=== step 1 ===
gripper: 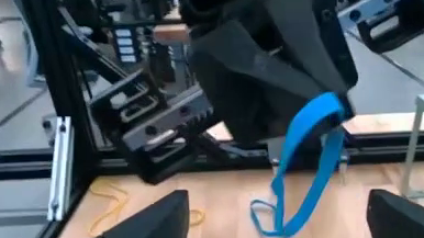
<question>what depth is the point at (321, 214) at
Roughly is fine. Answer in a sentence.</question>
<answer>The point at (321, 214) sits about 0.46 m away.</answer>
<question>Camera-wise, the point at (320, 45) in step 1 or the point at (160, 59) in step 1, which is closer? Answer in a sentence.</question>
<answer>It's the point at (320, 45) in step 1.</answer>
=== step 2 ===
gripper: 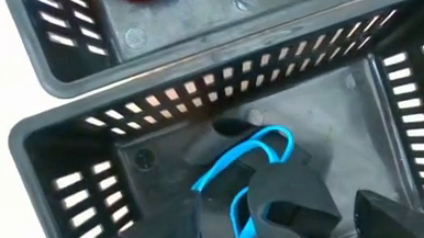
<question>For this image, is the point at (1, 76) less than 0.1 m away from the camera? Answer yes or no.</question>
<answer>No</answer>
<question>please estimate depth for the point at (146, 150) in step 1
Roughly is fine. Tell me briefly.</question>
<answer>0.20 m, roughly.</answer>
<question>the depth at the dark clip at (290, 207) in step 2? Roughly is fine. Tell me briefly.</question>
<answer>0.14 m.</answer>
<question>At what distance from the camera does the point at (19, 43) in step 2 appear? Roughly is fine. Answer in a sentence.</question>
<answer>That's 0.17 m.</answer>
